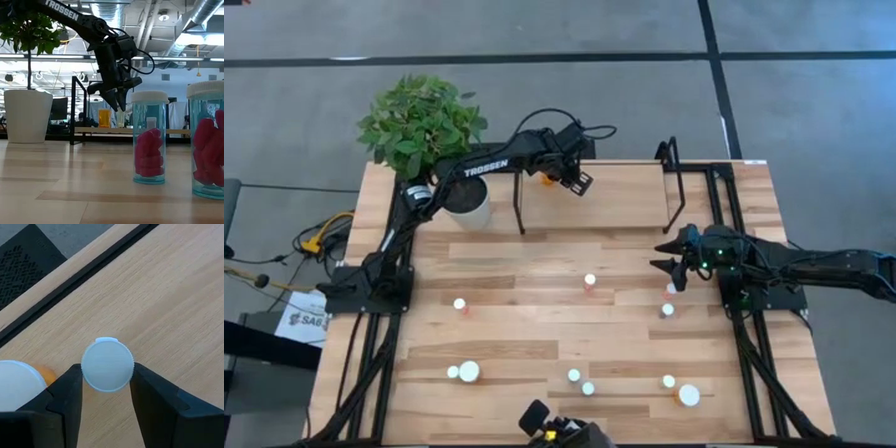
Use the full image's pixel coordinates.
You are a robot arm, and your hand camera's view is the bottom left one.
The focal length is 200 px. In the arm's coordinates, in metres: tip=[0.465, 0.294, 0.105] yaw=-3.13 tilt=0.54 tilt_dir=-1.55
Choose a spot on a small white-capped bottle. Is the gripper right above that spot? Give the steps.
Small white-capped bottle: at (107, 364)
Spot straight below the gripper: (105, 373)
Gap right in the picture ≈ 0.000 m
Gap up in the picture ≈ 0.004 m
Picture right, in the arm's axes = (cos(yaw), sin(yaw)) = (cos(-3.13), sin(-3.13)) = (-1.000, -0.012)
Picture up, in the arm's axes = (-sin(yaw), cos(yaw)) = (0.012, -1.000)
Move = gap right × picture right + gap up × picture up = 0.000 × (-1.000, -0.012) + 0.004 × (0.012, -1.000) = (0.000, -0.004) m
New position = tip + move = (0.465, 0.294) + (0.000, -0.004) = (0.465, 0.290) m
Length of the move = √(0.000² + (-0.004)²) = 0.004 m
Lined up (within 0.02 m)? 0.004 < 0.02, so yes
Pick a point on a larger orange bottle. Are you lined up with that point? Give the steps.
Larger orange bottle: at (0, 387)
Spot straight below the gripper: (105, 373)
Gap right in the picture ≈ -0.052 m
Gap up in the picture ≈ -0.006 m
Picture right, in the arm's axes = (cos(yaw), sin(yaw)) = (cos(-3.13), sin(-3.13)) = (-1.000, -0.012)
Picture up, in the arm's axes = (-sin(yaw), cos(yaw)) = (0.012, -1.000)
Move = gap right × picture right + gap up × picture up = -0.052 × (-1.000, -0.012) + (-0.006) × (0.012, -1.000) = (0.052, 0.007) m
New position = tip + move = (0.465, 0.294) + (0.052, 0.007) = (0.517, 0.301) m
Length of the move = √(0.052² + 0.007²) = 0.052 m
Lined up (within 0.02 m)? 0.052 ≥ 0.02, so no
